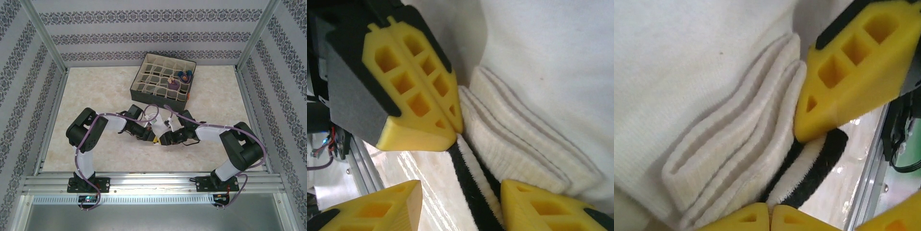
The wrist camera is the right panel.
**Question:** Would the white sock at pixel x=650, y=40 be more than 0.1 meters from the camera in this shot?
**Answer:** no

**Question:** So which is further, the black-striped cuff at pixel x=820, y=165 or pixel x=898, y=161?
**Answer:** I think pixel x=898, y=161.

